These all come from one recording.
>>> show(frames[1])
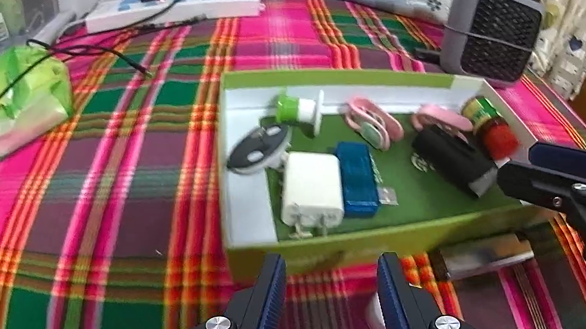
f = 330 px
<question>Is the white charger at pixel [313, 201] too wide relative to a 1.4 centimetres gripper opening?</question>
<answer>yes</answer>
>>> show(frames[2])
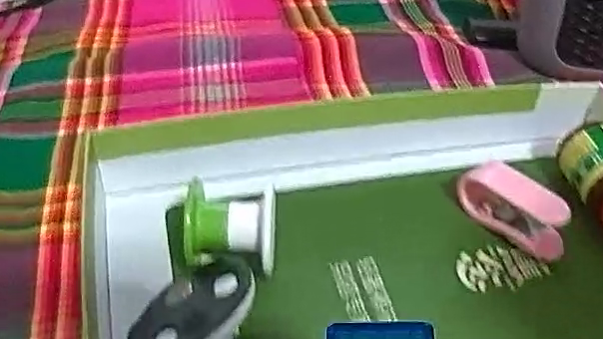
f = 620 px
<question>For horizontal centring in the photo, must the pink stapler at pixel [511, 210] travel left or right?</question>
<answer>left</answer>
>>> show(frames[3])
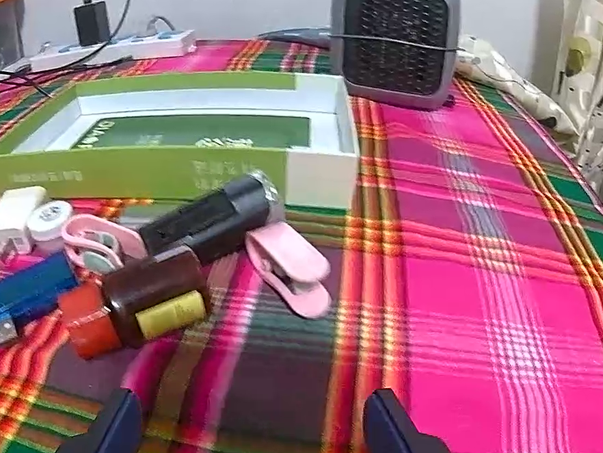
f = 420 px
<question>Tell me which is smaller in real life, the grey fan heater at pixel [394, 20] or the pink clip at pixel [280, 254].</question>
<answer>pink clip</answer>
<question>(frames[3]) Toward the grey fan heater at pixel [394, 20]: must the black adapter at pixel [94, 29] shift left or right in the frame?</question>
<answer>right</answer>
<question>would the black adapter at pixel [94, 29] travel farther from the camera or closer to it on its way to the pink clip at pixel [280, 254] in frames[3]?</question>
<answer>closer</answer>
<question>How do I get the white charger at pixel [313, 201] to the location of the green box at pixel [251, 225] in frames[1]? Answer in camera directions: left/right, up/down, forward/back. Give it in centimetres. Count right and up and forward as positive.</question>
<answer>(-4, -1, 1)</answer>
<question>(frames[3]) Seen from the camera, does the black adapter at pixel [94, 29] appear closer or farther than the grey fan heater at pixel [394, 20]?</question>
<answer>farther</answer>
